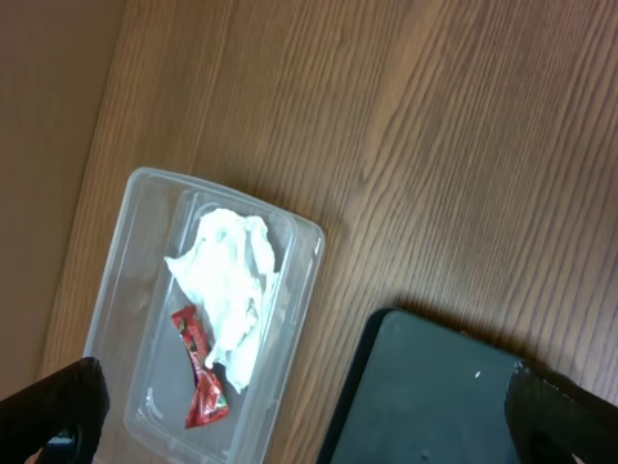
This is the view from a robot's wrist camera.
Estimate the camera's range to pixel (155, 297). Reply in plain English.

The distance from the camera to pixel (155, 297) is 0.512 m.

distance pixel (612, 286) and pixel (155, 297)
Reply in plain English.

Pixel (155, 297) lies at a distance from pixel (612, 286) of about 0.477 m.

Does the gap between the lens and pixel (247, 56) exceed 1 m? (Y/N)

N.

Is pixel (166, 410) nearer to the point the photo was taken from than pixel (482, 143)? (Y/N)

N.

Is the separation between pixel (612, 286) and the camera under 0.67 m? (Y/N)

Y.

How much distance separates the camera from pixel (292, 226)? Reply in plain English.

From where the picture was taken, pixel (292, 226) is about 0.448 m away.

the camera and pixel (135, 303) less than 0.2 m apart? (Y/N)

N.

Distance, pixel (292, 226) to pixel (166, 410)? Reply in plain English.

Pixel (292, 226) and pixel (166, 410) are 0.279 m apart.

